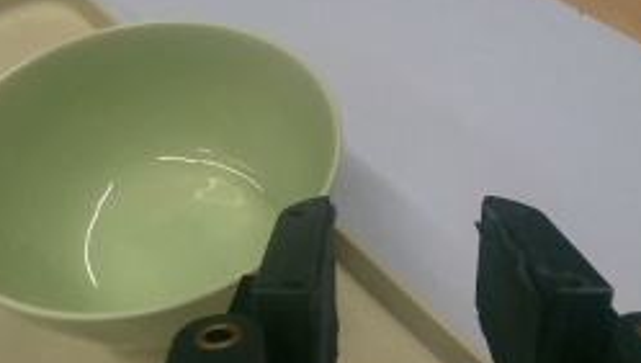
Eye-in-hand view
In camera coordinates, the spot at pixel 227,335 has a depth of 7 centimeters.
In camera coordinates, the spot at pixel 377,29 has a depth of 32 centimeters.
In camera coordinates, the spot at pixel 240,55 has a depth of 21 centimeters.
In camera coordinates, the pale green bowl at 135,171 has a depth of 24 centimeters.
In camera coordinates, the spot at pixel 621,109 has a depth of 28 centimeters.
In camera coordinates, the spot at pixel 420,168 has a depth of 26 centimeters.
